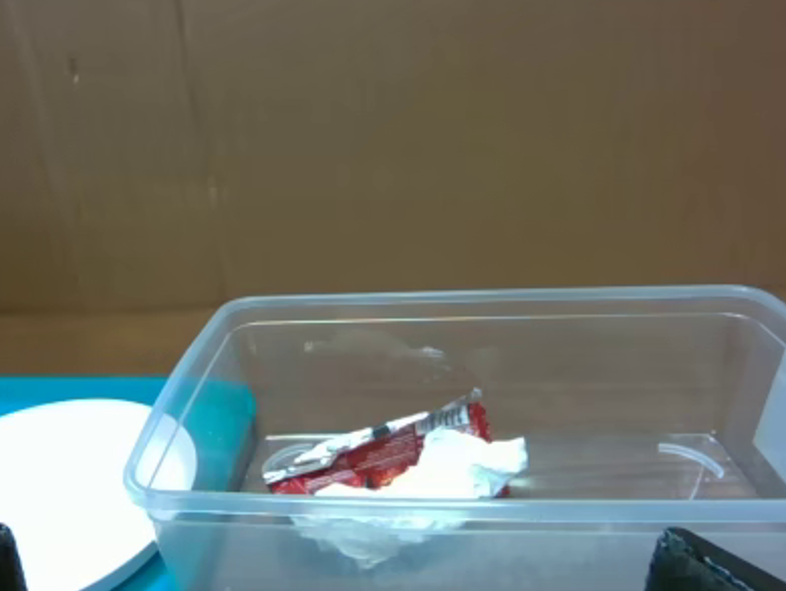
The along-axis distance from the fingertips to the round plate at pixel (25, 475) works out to 260 mm.
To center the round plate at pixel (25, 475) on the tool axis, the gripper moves 194 mm left and 187 mm down.
